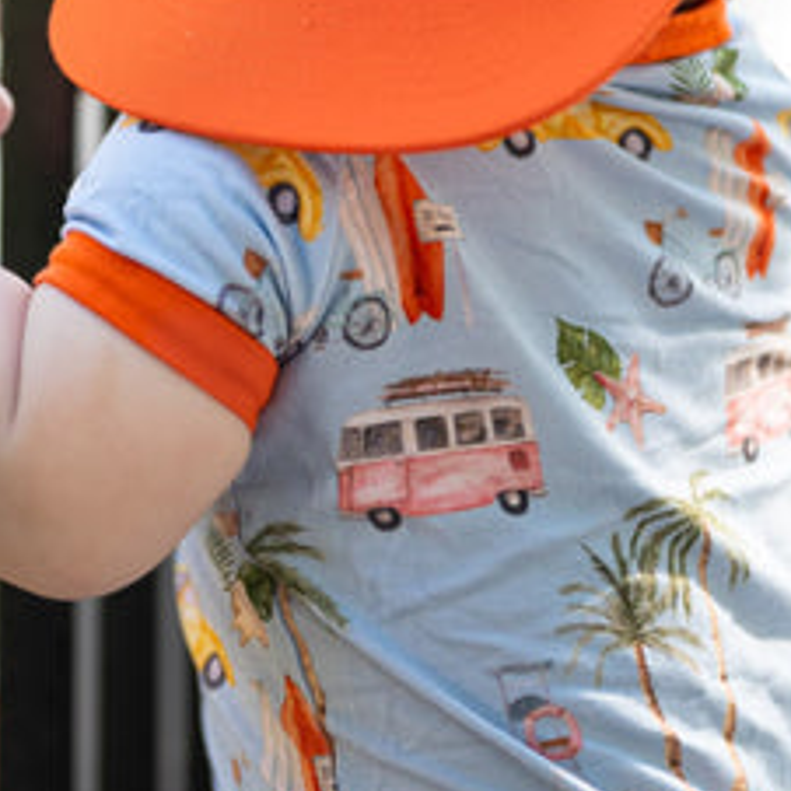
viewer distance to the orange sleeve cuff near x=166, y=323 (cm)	86.0
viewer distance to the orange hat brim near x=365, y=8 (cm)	91.9
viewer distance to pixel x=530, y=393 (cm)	90.6
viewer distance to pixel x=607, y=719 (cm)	90.3
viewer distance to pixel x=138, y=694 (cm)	120.9
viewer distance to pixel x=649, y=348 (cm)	92.8
